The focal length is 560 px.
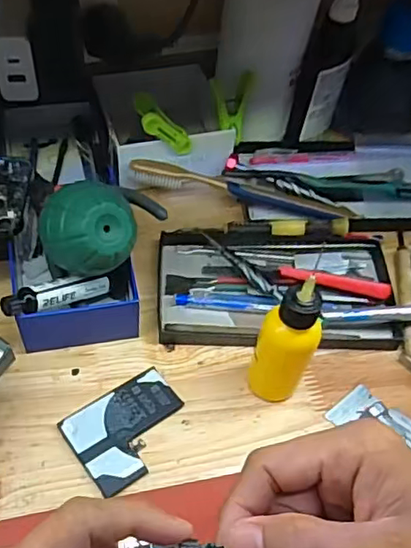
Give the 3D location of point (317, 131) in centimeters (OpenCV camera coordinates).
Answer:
(9.8, -12.3, 53.4)

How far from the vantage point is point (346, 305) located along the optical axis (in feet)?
1.415

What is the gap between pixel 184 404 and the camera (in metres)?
0.368

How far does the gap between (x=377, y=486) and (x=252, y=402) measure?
17.1 cm

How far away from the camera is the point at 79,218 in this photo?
1.120 ft

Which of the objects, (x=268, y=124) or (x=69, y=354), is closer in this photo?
(x=69, y=354)

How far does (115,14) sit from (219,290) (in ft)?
0.737

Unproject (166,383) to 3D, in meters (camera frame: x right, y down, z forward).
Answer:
(-0.027, 0.074, 0.373)

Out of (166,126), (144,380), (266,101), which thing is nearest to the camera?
(144,380)

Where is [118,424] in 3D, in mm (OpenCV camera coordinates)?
(-56, 97, 347)

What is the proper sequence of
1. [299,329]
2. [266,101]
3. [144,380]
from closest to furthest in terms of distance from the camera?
1. [299,329]
2. [144,380]
3. [266,101]

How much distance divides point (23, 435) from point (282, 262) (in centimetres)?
23.8

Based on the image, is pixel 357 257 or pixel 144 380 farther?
pixel 357 257

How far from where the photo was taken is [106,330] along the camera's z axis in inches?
15.48

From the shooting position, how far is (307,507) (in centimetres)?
23.2

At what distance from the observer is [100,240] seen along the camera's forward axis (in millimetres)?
345

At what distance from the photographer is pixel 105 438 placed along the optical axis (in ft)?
1.117

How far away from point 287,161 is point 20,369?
0.962 feet

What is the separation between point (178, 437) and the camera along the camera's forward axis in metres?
0.353

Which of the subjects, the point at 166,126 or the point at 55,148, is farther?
the point at 55,148

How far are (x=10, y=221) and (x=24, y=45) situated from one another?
0.122 metres

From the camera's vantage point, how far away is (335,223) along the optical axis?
0.462m

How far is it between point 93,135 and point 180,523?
38.6 centimetres
